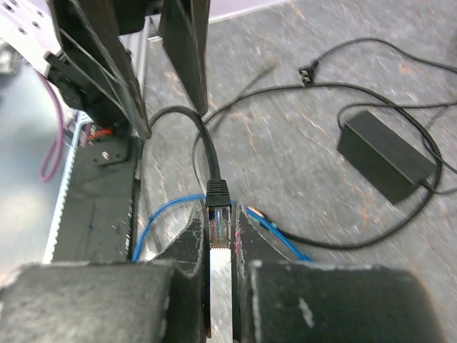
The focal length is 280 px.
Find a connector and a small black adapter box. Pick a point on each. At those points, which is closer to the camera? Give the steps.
Connector: at (307, 71), depth ≈ 44.7 cm
Small black adapter box: at (394, 167), depth ≈ 29.9 cm
Depths: 29.9 < 44.7
Closer to the camera: small black adapter box
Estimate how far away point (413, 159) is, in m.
0.298
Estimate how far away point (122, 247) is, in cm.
37.9
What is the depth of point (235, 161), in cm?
41.3
